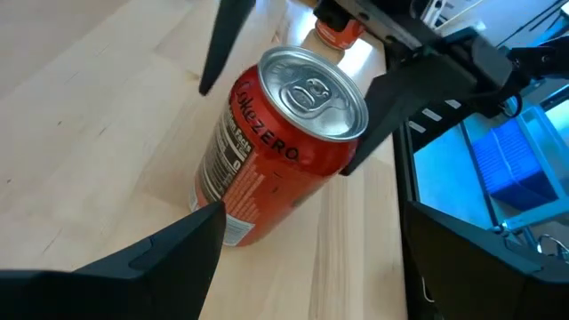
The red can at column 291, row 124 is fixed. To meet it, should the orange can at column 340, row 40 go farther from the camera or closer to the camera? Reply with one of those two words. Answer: closer
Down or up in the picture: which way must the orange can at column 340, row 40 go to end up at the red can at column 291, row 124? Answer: down
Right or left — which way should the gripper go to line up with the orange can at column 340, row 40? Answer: right
